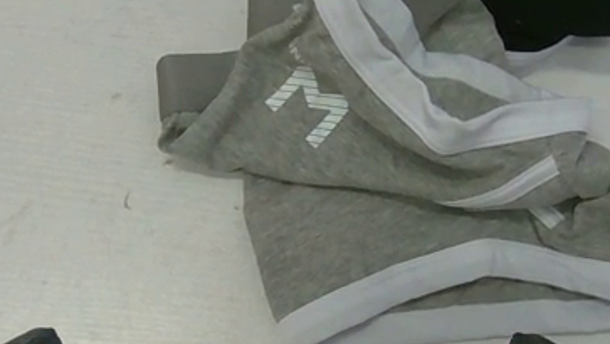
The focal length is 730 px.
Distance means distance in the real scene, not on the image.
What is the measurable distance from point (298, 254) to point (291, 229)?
0.013 metres

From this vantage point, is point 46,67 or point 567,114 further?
point 46,67

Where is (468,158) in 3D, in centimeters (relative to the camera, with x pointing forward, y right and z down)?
(33.6, 7.4, -0.6)

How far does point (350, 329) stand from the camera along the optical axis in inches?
13.43

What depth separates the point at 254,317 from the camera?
0.346 meters

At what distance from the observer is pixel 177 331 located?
0.341m

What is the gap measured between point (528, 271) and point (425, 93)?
0.330 ft

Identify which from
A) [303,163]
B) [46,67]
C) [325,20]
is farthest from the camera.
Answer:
[46,67]

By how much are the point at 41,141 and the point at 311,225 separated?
145 millimetres

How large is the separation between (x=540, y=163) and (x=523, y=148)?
1.0 centimetres

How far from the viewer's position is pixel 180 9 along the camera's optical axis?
0.408 meters

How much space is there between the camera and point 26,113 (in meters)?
0.379

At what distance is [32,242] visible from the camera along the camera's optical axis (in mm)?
354

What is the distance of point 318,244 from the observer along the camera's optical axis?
0.350 meters

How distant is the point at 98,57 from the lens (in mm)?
394

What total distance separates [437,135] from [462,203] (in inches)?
1.54

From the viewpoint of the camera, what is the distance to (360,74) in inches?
13.23

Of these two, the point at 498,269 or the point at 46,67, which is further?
the point at 46,67

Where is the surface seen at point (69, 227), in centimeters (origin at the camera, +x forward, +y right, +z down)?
(35.8, -11.6, 2.8)

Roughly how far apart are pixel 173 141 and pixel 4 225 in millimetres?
93

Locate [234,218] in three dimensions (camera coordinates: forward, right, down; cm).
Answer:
(36.5, -3.5, 2.4)

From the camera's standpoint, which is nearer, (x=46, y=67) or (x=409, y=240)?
(x=409, y=240)

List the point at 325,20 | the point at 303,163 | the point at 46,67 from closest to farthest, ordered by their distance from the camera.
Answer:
the point at 325,20, the point at 303,163, the point at 46,67
